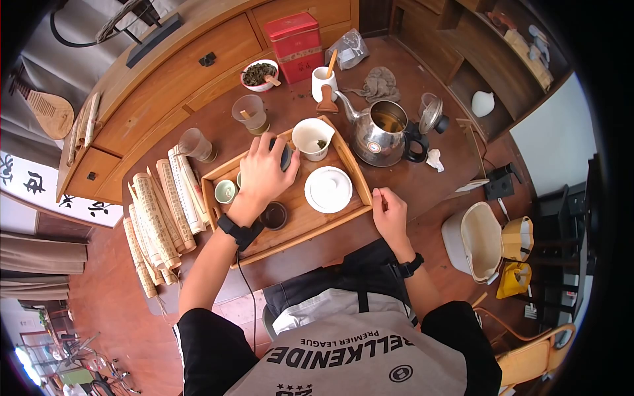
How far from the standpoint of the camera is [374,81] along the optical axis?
0.437 metres

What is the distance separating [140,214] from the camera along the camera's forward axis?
0.463 meters

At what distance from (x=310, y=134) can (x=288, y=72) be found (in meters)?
0.220

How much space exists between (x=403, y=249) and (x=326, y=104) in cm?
38.5

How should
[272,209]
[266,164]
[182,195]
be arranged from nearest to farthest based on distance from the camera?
[266,164], [272,209], [182,195]

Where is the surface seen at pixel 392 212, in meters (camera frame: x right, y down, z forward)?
(0.199, 0.013, 0.373)

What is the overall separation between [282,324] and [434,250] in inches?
36.92

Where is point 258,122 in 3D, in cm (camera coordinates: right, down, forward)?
(-8.7, -20.9, 47.5)

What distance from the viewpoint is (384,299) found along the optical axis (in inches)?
16.78

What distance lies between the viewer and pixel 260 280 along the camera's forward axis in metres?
0.471

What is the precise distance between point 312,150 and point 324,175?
0.103 metres

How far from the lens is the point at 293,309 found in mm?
499

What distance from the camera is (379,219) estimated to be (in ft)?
1.287

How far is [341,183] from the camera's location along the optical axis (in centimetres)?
38.8

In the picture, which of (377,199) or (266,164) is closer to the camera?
(266,164)

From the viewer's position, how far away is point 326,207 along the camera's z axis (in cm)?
39.1

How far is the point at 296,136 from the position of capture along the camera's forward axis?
1.347 feet

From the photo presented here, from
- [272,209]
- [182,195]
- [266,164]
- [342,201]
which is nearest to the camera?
[266,164]

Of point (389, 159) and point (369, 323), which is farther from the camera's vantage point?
point (389, 159)

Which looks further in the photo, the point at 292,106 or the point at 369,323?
the point at 292,106

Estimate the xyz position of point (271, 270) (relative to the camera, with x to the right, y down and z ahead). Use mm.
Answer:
(-51, 156, 470)

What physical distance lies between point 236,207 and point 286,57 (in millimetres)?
402

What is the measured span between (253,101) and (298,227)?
1.045ft
